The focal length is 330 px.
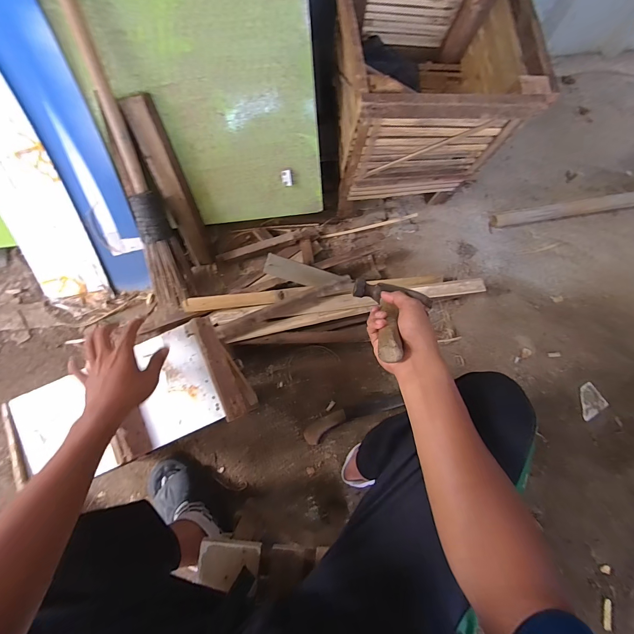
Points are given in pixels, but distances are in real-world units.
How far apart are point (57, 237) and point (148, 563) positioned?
76.9cm

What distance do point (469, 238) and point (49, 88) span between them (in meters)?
1.04

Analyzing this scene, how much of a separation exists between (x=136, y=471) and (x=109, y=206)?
65.8cm

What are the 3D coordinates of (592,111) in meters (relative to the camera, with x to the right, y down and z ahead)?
(0.818, -0.609, 0.965)

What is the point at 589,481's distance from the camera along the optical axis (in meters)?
0.83

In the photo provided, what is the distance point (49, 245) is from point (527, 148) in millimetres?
1351

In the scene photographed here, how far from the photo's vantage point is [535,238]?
0.93 metres

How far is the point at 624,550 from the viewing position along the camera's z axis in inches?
31.92

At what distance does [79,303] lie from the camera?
89.0 cm

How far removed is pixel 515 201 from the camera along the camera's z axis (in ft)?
3.06

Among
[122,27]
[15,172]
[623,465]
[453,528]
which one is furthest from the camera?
[623,465]

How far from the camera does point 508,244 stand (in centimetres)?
92.6

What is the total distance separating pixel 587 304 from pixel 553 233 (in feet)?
0.70

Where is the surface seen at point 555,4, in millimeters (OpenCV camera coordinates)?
(605, -792, 826)

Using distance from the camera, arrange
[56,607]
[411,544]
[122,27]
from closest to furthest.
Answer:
1. [411,544]
2. [56,607]
3. [122,27]

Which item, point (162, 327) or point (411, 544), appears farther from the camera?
point (162, 327)

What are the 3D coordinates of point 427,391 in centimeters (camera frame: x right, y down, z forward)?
(12.5, 8.4, 36.7)

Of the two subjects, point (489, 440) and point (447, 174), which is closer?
point (489, 440)

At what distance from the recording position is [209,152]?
75.2 centimetres

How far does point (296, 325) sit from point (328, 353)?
0.371 ft

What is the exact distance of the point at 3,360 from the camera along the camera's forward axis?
0.88 m

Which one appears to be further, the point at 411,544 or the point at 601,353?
the point at 601,353

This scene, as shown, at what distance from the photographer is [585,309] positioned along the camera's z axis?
89.5cm
